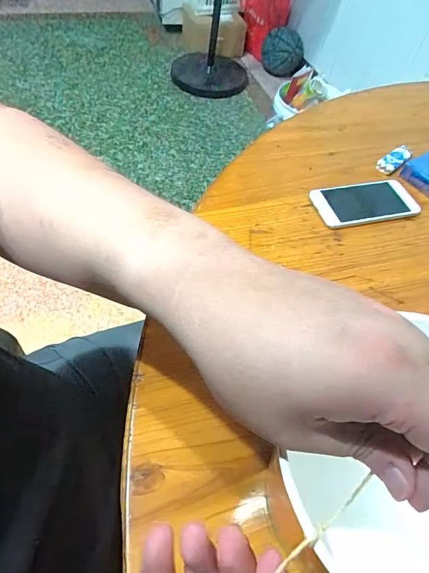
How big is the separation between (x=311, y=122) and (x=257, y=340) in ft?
1.75

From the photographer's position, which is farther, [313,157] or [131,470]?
[313,157]

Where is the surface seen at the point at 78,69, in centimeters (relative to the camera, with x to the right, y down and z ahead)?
(-73.9, -117.6, 214.3)

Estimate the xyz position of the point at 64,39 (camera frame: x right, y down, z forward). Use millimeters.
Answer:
(-875, -1441, 2306)

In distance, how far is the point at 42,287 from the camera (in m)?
1.27

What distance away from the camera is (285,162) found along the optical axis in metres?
0.54

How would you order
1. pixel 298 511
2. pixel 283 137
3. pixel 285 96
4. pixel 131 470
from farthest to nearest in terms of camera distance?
pixel 285 96 → pixel 283 137 → pixel 131 470 → pixel 298 511

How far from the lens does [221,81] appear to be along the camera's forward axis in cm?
216.5

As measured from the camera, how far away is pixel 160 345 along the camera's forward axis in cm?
36.2

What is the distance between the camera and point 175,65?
2.15 m

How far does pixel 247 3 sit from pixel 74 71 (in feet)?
3.27

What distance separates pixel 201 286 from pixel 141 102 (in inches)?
79.13

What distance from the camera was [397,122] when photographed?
0.62m

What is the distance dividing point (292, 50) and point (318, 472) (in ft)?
7.64

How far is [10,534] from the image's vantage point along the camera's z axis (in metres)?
0.21

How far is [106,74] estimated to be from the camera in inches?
85.61

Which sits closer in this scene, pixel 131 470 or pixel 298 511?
pixel 298 511

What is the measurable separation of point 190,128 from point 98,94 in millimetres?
596

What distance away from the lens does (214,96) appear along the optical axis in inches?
82.29

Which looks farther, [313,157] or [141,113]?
[141,113]

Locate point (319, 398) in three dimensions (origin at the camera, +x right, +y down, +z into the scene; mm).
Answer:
(40, 43, 151)

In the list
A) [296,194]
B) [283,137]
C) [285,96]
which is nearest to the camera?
[296,194]

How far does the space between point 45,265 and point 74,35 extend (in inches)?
101.64
